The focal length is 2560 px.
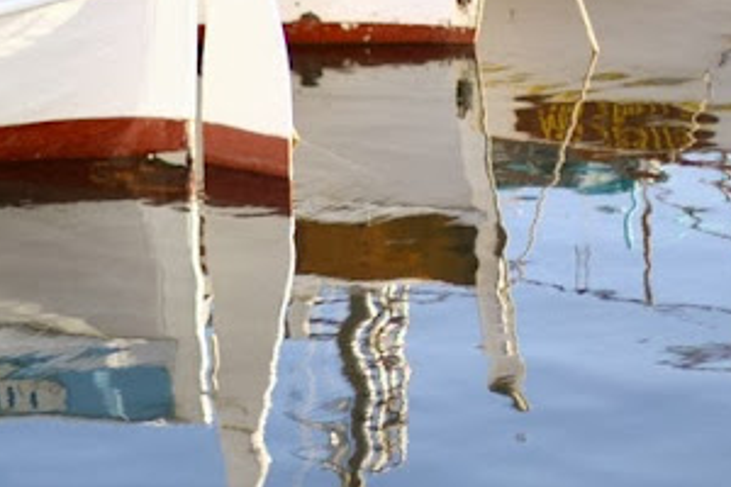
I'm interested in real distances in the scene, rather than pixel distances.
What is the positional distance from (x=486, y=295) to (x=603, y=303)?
1.62 feet

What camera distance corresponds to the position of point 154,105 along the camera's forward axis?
485 inches

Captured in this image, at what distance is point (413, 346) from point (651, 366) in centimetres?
96

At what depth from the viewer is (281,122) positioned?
40.2ft

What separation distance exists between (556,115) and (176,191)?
112 inches

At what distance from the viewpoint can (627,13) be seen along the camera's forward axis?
56.9 ft

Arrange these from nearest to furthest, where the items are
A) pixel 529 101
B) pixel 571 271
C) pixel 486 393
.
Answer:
pixel 486 393, pixel 571 271, pixel 529 101

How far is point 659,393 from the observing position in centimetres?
934

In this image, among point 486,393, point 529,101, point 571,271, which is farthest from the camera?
point 529,101

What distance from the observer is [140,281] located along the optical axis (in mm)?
10914

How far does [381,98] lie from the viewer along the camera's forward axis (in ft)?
48.2

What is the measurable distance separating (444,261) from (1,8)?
2384mm

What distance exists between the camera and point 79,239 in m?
11.5

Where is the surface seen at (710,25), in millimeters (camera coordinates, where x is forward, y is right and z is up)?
(16922, 2265, 1434)

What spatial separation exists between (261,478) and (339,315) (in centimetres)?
196

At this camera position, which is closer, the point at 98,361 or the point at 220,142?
the point at 98,361

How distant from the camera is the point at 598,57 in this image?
1587cm

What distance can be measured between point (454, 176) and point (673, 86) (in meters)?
2.55

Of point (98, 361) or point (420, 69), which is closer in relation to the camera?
point (98, 361)

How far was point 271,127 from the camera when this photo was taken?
40.3 feet

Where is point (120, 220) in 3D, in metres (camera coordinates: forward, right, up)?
(11.84, -1.14, 0.11)

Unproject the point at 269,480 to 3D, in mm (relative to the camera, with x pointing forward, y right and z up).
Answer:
(8513, -321, -791)
